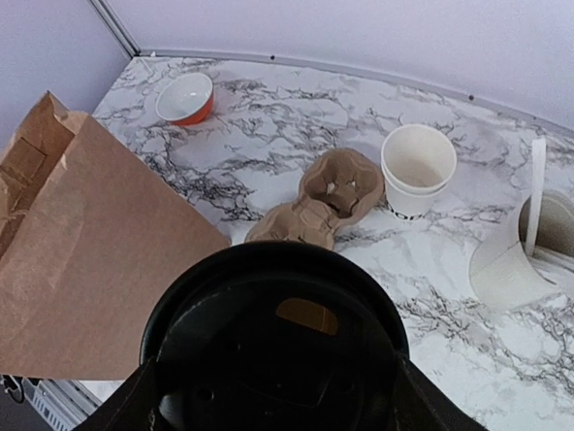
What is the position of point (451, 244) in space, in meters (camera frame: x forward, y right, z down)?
(0.431, 0.231, 0.041)

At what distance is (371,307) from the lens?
0.091 meters

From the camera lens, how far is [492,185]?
1.475 feet

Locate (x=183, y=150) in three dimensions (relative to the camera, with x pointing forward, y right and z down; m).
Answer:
(0.589, -0.190, -0.119)

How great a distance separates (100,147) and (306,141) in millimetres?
363

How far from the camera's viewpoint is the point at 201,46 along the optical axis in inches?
28.07

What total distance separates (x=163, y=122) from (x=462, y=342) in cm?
65.0

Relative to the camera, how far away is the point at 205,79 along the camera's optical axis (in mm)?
579

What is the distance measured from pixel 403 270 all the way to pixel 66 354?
426 millimetres

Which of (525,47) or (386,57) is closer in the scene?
(525,47)

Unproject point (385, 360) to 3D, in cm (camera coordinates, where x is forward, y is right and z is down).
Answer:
(8.5, 2.8, 4.0)

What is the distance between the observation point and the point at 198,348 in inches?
3.35

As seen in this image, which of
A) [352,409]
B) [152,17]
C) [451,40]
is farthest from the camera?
[152,17]

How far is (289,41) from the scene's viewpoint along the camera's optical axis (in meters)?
0.609

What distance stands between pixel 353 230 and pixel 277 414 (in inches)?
15.69

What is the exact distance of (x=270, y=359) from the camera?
8.6 cm

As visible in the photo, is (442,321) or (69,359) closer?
(69,359)

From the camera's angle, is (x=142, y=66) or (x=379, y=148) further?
(x=142, y=66)

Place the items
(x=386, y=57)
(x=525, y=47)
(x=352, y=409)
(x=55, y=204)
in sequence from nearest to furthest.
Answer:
(x=352, y=409), (x=55, y=204), (x=525, y=47), (x=386, y=57)

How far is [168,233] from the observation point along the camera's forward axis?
35.7cm

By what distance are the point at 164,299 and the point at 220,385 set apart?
30 millimetres

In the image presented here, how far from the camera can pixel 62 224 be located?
0.741 feet

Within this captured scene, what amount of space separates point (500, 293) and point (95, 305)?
45.1 cm
